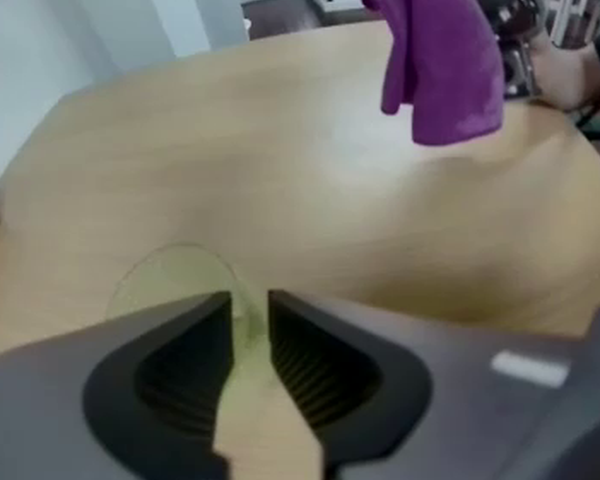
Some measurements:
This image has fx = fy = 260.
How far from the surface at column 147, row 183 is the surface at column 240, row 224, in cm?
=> 12.3 centimetres or so.
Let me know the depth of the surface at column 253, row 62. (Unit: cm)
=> Looks like 33.5 centimetres.
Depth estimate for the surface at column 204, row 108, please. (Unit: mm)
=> About 296 millimetres.
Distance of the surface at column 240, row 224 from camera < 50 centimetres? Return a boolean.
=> True
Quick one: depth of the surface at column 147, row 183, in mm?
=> The surface at column 147, row 183 sits about 245 millimetres away.
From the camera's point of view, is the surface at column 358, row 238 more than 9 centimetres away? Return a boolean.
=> True
